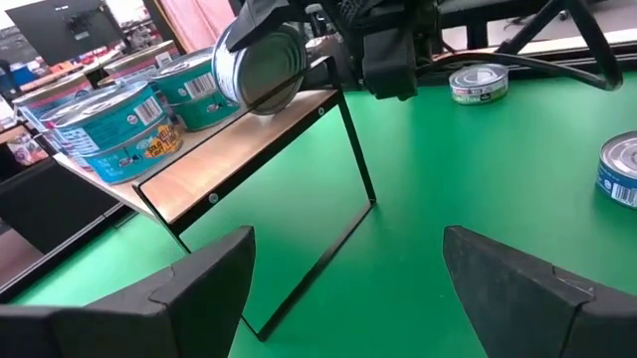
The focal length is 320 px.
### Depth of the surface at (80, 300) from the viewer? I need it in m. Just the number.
0.413

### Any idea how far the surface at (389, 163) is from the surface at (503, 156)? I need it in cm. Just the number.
13.7

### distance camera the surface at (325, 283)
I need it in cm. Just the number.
31.4

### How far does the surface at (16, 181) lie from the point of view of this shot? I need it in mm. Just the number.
2133

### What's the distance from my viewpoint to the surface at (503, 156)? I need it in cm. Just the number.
38.0

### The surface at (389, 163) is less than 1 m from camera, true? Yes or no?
yes

